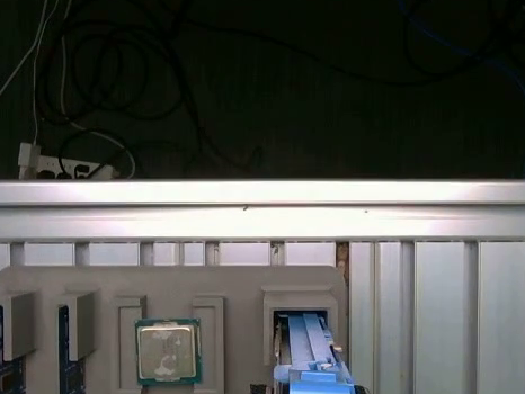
Operator: Distance of the ribbed aluminium bench at (491,340) from the lens?
[A] 56.5 centimetres [B] 26.2 centimetres
Robot: B
Operator: Of the disk at (310,344) and the processor chip at (167,350), which has the smaller depth?
[A] the disk [B] the processor chip
Robot: A
Operator: Camera distance of the grey fixture tray at (233,285)?
[A] 6.2 centimetres [B] 26.2 centimetres [C] 53.9 centimetres [D] 12.8 centimetres
Robot: B
Operator: Which one's further back, the spot at (240,280) or the spot at (363,158)?
[A] the spot at (240,280) [B] the spot at (363,158)
Robot: B
